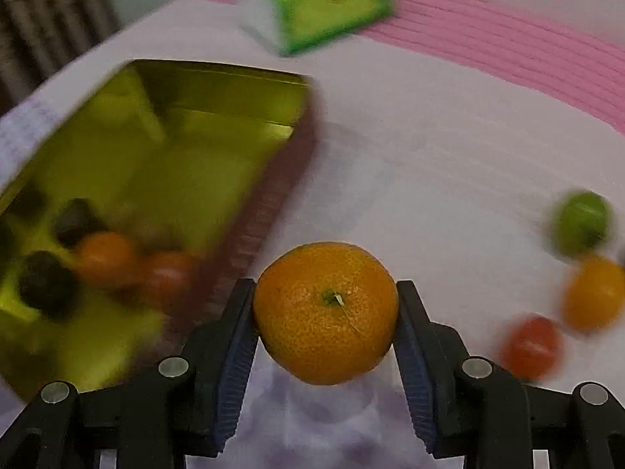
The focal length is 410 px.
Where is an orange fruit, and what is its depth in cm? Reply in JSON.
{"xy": [326, 302], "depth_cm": 9.5}
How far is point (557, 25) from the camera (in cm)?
35.7
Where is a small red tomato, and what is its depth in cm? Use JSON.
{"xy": [531, 352], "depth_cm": 14.6}
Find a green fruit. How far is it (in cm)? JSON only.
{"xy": [582, 216], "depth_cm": 17.9}
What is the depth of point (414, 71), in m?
0.322
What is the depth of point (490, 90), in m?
0.297
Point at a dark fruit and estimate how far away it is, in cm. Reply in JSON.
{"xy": [49, 287], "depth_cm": 19.6}
